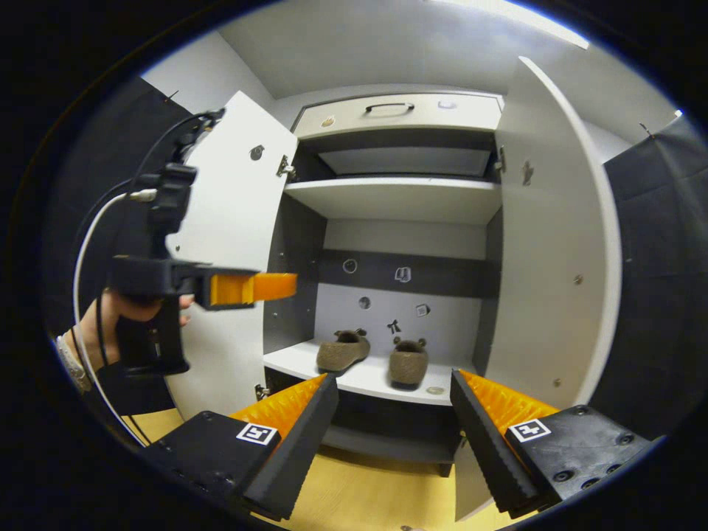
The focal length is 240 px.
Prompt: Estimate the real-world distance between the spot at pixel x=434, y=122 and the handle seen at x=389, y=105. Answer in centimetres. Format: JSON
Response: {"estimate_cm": 14.5}

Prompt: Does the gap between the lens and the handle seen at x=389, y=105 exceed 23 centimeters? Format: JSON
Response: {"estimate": true}

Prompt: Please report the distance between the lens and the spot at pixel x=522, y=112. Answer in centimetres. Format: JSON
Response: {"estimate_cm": 20.8}

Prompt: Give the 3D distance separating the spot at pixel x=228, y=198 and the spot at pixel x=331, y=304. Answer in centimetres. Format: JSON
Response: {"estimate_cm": 46.1}

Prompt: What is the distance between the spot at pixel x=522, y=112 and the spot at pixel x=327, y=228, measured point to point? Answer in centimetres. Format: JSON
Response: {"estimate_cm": 64.6}

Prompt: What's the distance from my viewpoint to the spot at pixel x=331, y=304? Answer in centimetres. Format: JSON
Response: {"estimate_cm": 71.1}

